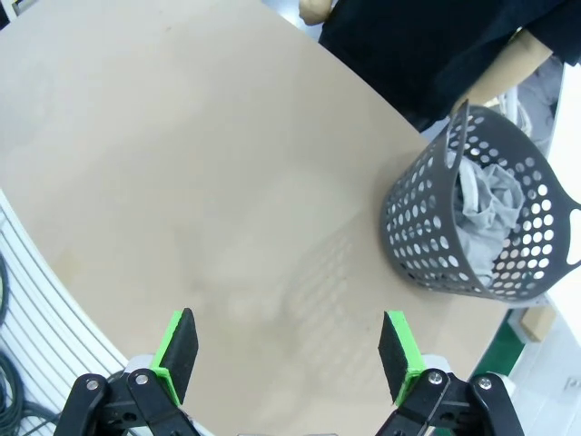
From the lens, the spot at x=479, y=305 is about 0.51 metres away.
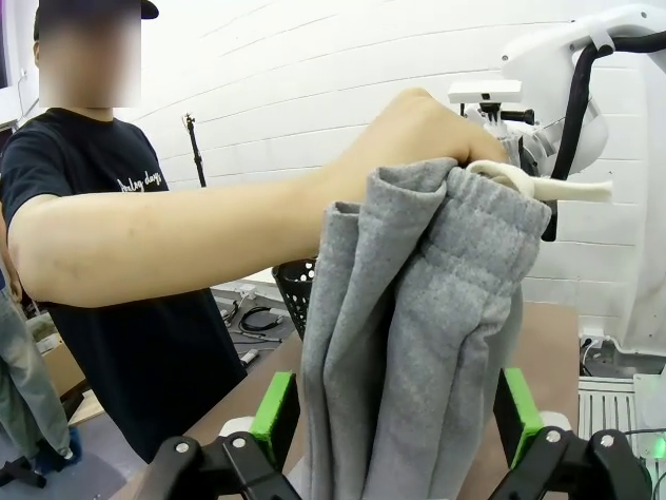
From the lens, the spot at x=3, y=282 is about 1.33 metres away.
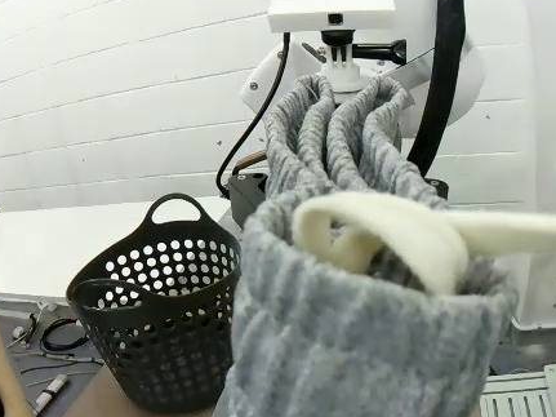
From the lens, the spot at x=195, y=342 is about 0.54 metres away.
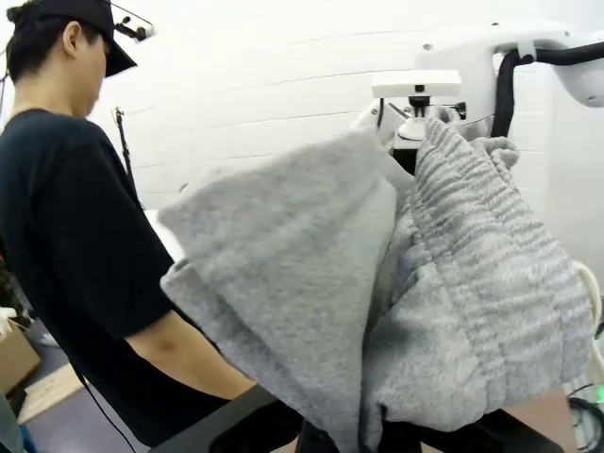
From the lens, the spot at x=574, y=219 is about 1.41 metres away.
